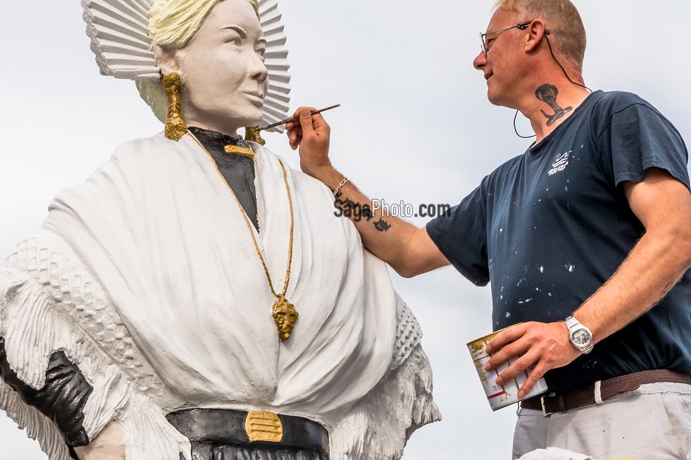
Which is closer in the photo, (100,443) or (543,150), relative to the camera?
(100,443)

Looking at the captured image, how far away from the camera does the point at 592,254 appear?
454cm

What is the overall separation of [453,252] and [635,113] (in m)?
1.11

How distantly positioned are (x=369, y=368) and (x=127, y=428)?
0.87 metres

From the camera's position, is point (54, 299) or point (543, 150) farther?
point (543, 150)

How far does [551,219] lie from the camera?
466cm

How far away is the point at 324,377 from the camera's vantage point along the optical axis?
417 centimetres

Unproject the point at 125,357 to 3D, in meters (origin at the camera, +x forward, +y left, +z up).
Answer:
(4.01, 0.68, -0.40)

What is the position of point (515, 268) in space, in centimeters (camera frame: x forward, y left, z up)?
(470, -63, -14)

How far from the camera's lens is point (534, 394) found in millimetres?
4262

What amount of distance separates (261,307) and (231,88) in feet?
2.85

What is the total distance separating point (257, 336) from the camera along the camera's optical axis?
13.3 feet

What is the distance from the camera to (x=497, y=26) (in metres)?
5.23

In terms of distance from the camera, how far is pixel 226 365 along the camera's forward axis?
13.1 feet

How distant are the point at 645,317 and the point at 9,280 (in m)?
2.15

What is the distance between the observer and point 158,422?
400 cm

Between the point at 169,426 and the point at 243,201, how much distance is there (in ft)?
2.75

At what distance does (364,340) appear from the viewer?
4.37m

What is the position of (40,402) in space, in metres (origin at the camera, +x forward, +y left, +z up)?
(3.96, 0.93, -0.53)

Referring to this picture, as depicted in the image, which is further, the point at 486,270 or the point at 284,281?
the point at 486,270

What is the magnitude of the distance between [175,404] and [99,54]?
52.4 inches
